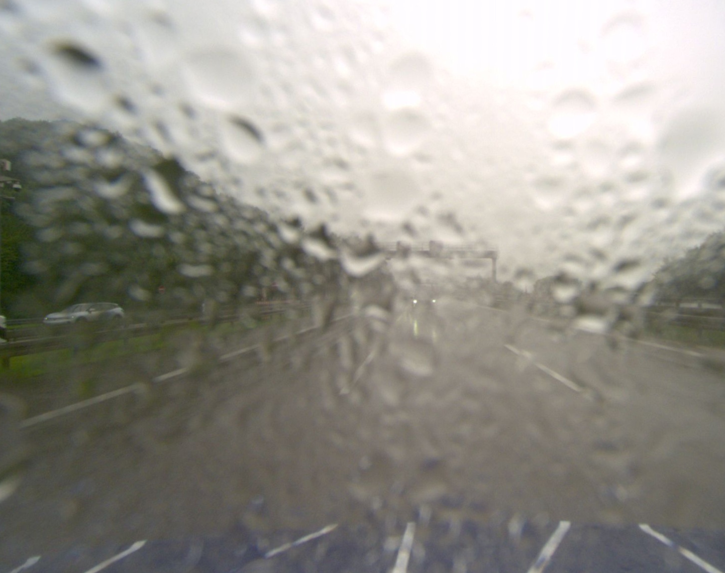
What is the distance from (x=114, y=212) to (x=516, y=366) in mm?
84536

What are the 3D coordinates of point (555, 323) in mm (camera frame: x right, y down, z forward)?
(8861, 1688, 19664)

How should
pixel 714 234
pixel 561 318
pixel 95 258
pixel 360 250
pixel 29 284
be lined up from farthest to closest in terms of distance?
pixel 95 258
pixel 29 284
pixel 714 234
pixel 360 250
pixel 561 318

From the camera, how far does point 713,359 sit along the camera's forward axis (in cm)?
898

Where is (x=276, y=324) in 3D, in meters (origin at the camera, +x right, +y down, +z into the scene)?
(-4.57, 2.14, 26.03)

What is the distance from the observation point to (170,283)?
5346 cm

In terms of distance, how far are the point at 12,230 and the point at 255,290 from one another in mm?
36221

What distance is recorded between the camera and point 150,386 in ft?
30.5

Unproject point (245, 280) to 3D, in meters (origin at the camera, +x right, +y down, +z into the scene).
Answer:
(-15.12, -0.72, 62.80)

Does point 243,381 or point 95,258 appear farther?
point 95,258

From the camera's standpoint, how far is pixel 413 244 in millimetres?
52191

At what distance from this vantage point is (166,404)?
24.6 ft

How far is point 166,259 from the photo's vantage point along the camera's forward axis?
5464 cm

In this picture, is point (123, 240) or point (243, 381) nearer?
point (243, 381)

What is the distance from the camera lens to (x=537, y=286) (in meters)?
31.9

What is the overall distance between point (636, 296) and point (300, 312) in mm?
24118

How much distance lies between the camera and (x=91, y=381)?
10.2 meters

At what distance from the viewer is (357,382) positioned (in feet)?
27.7

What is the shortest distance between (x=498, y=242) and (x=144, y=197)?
206 ft

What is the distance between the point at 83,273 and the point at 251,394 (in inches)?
3273

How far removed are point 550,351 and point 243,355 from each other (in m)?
8.39

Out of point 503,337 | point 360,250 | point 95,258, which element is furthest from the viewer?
point 95,258
